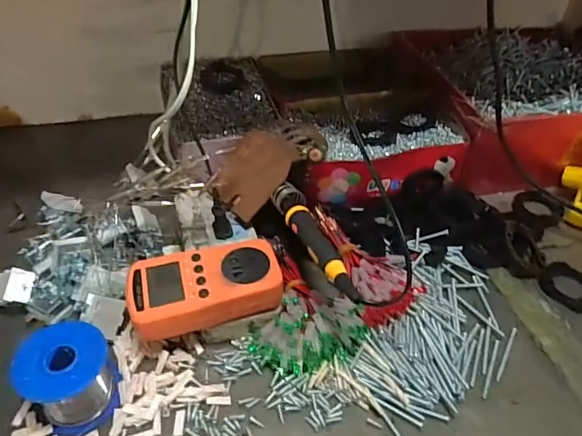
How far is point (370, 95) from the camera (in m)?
0.570
